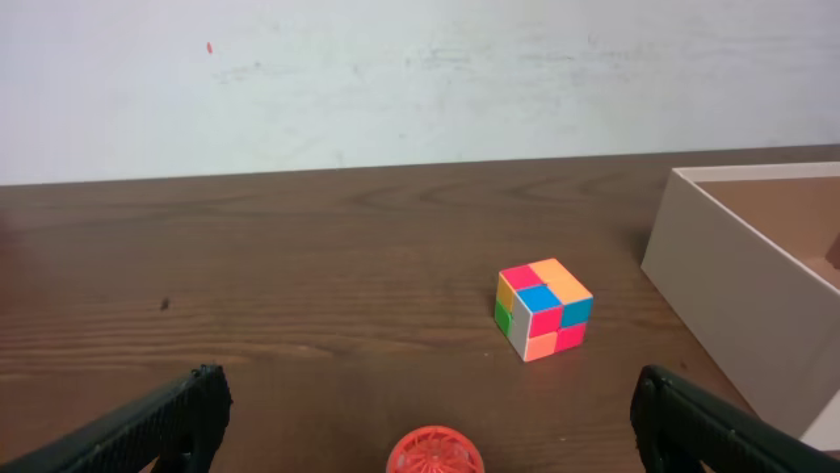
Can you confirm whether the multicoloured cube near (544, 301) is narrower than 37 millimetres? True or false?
False

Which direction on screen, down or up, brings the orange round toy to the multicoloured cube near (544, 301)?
Up

